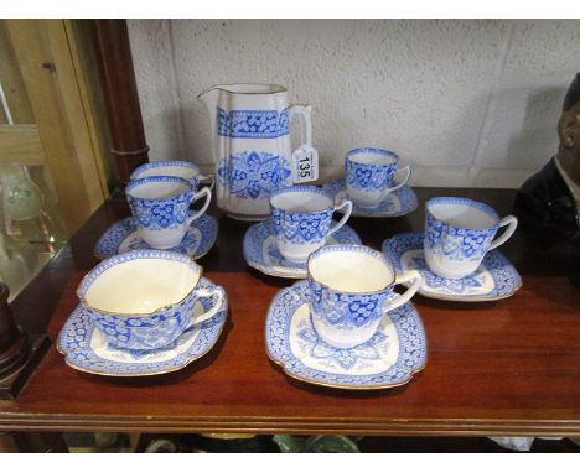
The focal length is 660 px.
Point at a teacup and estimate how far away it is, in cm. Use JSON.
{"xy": [144, 297], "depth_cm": 60.9}
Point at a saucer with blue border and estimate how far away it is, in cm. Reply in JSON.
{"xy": [140, 362], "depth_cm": 54.3}
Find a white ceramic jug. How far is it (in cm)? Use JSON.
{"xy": [252, 144], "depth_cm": 70.2}
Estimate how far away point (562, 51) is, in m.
0.76
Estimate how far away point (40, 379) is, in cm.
54.6
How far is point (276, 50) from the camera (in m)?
0.77
